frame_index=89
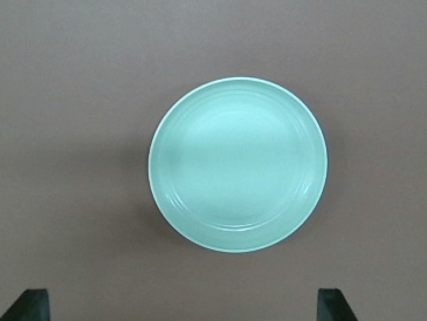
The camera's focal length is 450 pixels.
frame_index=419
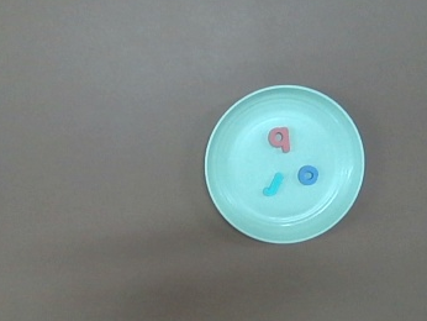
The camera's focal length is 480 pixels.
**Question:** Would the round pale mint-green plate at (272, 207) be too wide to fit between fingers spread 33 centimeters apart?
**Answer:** no

